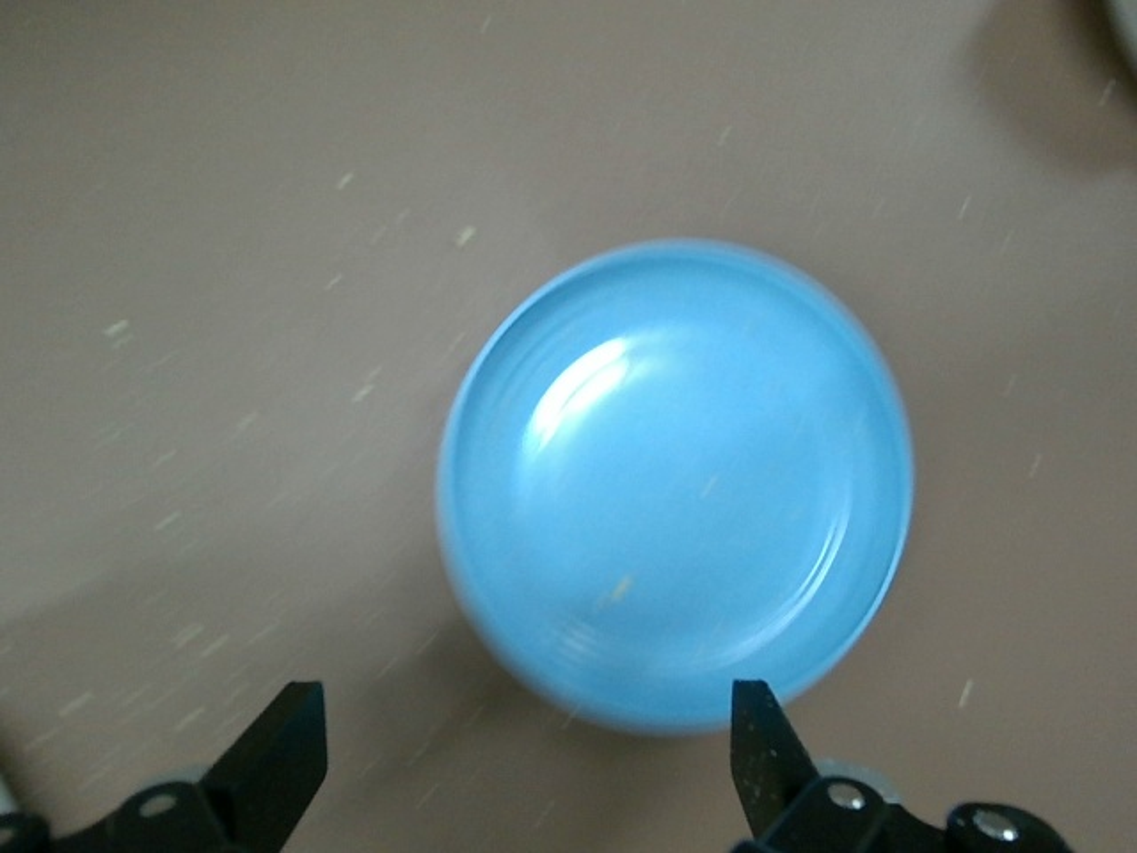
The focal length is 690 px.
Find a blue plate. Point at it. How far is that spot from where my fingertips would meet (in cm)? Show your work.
Where the fingertips would meet: at (531, 694), depth ≈ 16.4 cm
Blue plate: at (675, 482), depth ≈ 30.1 cm
Forward = object depth − fingertip depth = 30.1 − 16.4 = 13.7 cm
Right of the fingertips ≈ 5.5 cm
Down from the fingertips ≈ -4.1 cm
Straight-line distance = √(forward² + right² + down²) = √(13.7² + 5.5² + (-4.1)²) = 15.3 cm
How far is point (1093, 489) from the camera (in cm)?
33.5
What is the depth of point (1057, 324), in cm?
33.7
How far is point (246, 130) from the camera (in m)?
0.292
